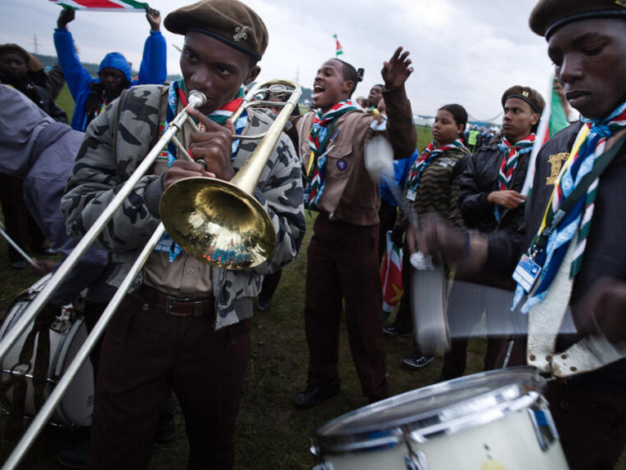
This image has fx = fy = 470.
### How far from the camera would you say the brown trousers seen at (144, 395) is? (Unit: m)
About 0.920 meters from the camera.

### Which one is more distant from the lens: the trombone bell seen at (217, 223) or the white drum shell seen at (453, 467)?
Farther: the trombone bell

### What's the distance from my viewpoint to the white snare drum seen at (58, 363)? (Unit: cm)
That's 124.5 centimeters.

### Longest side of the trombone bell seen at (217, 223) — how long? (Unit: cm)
I'd guess 22.6 centimeters.

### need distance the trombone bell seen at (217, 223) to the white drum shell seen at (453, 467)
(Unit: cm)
Just about 58.2 centimeters.

